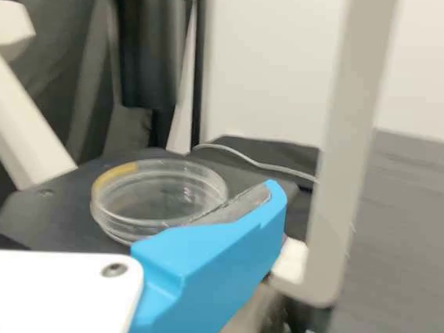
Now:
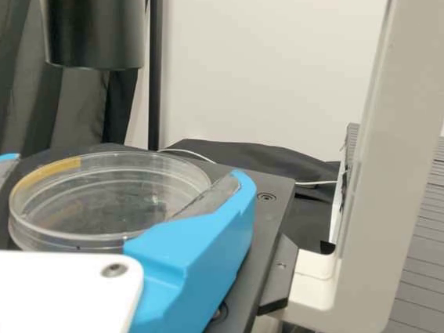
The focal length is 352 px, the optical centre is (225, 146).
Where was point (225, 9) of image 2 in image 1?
[263, 77]
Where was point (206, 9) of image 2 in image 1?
[246, 77]
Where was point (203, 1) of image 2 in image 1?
[244, 70]
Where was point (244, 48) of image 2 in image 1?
[280, 110]
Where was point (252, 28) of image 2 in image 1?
[287, 93]
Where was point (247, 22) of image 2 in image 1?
[282, 87]
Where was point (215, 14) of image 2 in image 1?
[254, 81]
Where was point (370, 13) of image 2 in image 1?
[397, 81]
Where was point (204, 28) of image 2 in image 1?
[245, 92]
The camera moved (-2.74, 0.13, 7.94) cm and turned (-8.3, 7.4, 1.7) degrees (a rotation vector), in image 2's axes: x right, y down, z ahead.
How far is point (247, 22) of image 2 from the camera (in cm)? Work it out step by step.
In image 1: (282, 87)
Lens distortion: small
Without the rotation = (282, 87) rotated by (8.3, -7.4, -1.7) degrees = (235, 33)
Disparity in x = 235 - 247 = -12 px
Pixels from centre = 235 - 225 = 10 px
Depth = (focal length * move right - pixels from centre * move ahead) / disparity = (352 * (-2.74) - 10 * 7.94) / (-12) = (-964.48 - 79.4) / (-12) = -1043.88 / (-12) = 87.0 cm
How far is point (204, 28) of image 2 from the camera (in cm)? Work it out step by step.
In image 1: (245, 92)
Lens distortion: small
Without the rotation = (245, 92) rotated by (8.3, -7.4, -1.7) degrees = (197, 38)
Disparity in y = 38 - 28 = 10 px
Pixels from centre = 38 - 146 = -108 px
Depth = (focal length * move down - pixels from centre * move ahead) / disparity = (352 * 0.13 - (-108) * 7.94) / 10 = (45.76 - (-857.52)) / 10 = 903.28 / 10 = 90.3 cm
